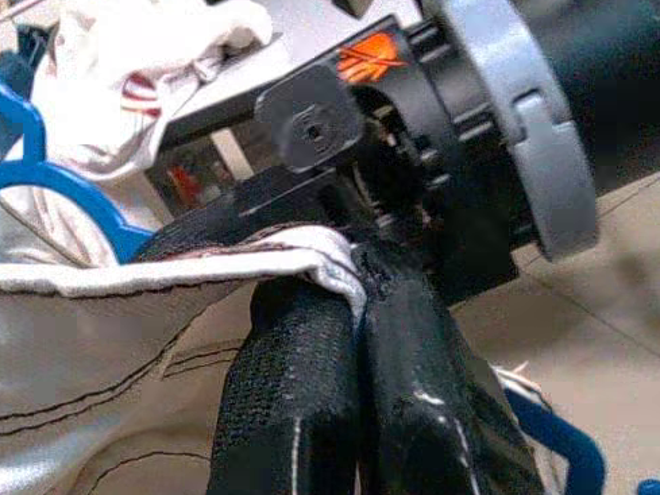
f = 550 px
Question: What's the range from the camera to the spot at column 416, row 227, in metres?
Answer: 0.113 metres or so.

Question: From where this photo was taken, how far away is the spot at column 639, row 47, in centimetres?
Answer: Looks like 10.0 centimetres.

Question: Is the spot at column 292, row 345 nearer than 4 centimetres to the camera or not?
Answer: No.

